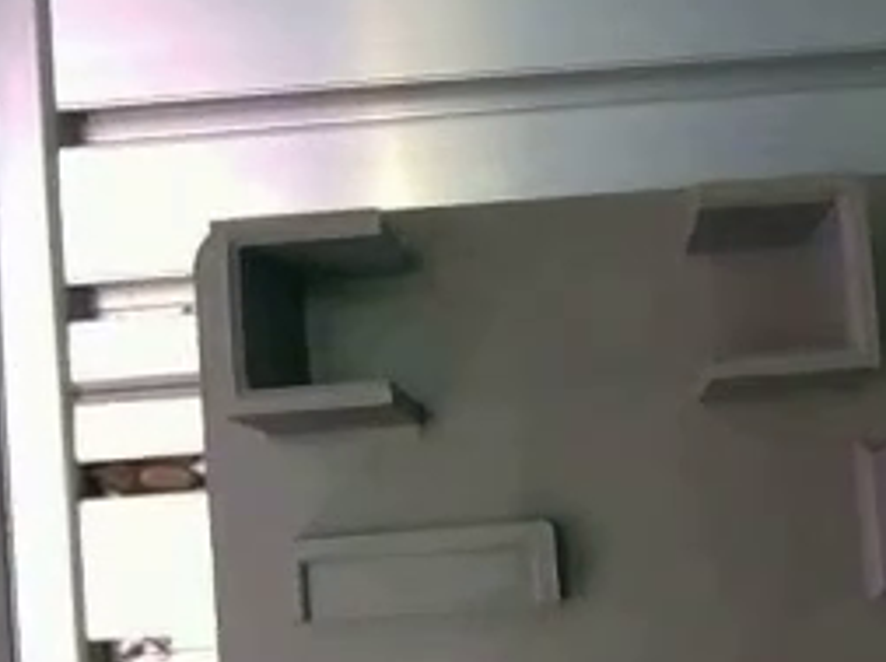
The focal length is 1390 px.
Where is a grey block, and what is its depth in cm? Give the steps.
Position in the image: (485, 565)
Edge pixels: (297, 580), (555, 563)
Size in pixels = √((555 − 297)² + (580 − 563)²) = 259 px
Physical size ≈ 5.5 cm
Depth = focal length × physical size ÷ size in pixels = 1390 × 5.5 ÷ 259 = 29.5 cm
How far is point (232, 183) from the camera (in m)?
0.31
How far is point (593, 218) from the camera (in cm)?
30.4
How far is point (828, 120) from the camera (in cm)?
31.2
